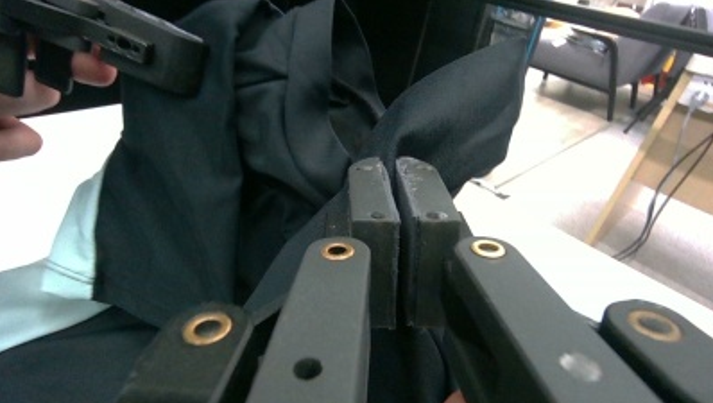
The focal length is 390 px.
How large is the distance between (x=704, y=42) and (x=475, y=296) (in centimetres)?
103.2

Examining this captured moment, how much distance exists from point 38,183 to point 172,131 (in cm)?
24.2

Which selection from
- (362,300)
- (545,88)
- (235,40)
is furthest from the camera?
(545,88)

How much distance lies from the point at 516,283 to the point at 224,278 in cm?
15.6

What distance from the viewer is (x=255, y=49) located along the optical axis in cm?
17.0

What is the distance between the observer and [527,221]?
0.405 meters

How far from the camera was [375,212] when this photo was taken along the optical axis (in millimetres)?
86

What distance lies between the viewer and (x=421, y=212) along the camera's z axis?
83 mm

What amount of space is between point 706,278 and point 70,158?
1.881 meters

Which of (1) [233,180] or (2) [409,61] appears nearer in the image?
(1) [233,180]

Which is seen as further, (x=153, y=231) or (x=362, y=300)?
(x=153, y=231)

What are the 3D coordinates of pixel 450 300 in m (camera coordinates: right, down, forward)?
(0.019, 0.020, 0.078)

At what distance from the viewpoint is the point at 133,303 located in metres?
0.204

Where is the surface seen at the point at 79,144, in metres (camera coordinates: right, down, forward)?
(-0.276, -0.057, 0.389)

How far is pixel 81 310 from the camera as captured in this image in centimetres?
22.4

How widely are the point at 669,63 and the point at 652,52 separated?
0.489 meters

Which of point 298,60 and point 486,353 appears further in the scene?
point 298,60

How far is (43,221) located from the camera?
0.295 meters

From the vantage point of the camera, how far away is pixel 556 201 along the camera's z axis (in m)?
1.769

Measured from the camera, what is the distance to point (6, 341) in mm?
204

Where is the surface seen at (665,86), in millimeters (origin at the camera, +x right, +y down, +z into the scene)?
(2506, -930, 3096)

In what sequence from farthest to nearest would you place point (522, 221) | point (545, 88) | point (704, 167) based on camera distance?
1. point (545, 88)
2. point (704, 167)
3. point (522, 221)

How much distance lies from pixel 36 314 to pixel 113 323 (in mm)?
40
